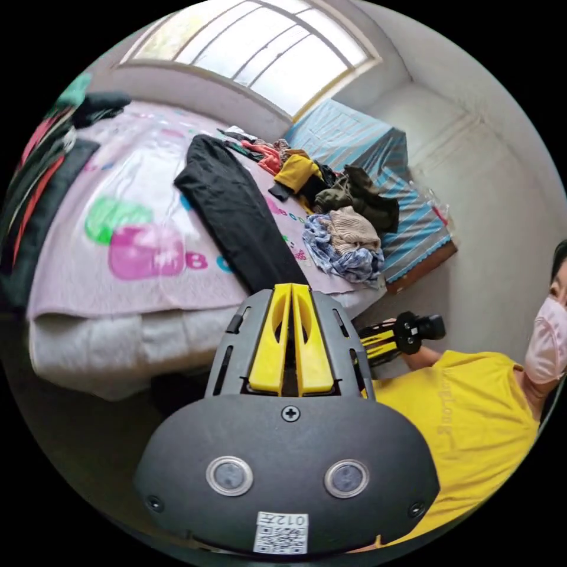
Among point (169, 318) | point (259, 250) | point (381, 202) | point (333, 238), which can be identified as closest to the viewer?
point (169, 318)

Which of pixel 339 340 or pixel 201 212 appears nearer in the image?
pixel 339 340

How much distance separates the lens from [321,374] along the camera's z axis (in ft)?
0.21

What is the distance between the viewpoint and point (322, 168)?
89.2cm

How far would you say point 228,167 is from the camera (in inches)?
19.25

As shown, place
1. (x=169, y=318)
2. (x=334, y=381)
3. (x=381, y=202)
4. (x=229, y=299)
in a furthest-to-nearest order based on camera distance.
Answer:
1. (x=381, y=202)
2. (x=229, y=299)
3. (x=169, y=318)
4. (x=334, y=381)

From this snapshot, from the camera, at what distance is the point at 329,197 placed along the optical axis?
0.73 meters

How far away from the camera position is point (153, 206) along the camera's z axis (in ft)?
0.77

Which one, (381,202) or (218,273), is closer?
(218,273)

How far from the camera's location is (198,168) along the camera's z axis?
35.9 cm

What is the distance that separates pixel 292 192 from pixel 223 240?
2.059ft

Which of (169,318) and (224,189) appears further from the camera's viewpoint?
(224,189)

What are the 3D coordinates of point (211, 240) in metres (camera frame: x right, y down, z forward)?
(-0.141, -0.091, 0.292)

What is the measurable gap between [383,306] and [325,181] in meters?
0.96

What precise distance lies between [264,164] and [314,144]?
84.0 centimetres

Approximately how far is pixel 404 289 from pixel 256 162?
47.46 inches

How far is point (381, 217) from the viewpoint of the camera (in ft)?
2.80

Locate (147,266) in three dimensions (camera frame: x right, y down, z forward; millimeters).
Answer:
(-191, -32, 185)

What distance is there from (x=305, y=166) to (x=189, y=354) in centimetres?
92.6

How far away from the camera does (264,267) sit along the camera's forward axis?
32.0 centimetres

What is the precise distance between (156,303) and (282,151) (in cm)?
106.1

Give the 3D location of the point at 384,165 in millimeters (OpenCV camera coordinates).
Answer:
(742, -916, 900)

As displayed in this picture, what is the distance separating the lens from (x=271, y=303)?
10.1cm
